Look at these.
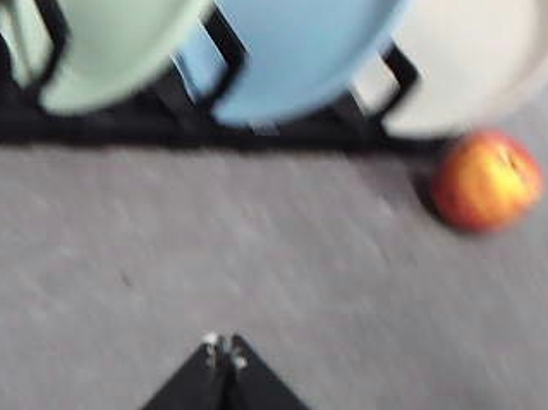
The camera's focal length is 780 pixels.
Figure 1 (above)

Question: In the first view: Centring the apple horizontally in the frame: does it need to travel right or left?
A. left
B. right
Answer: A

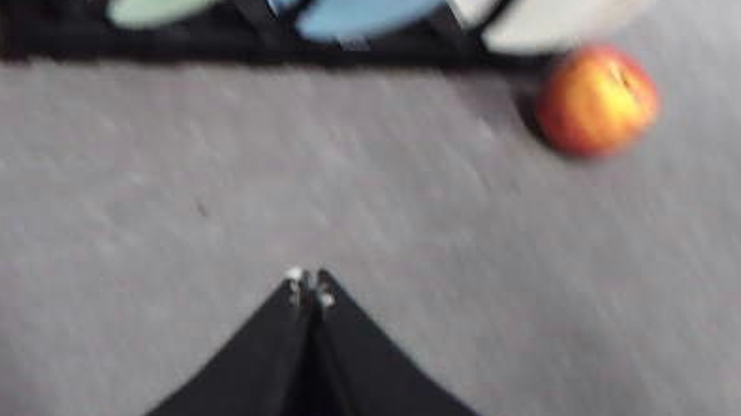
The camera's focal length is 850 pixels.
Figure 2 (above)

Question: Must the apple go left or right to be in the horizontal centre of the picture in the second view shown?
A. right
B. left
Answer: B

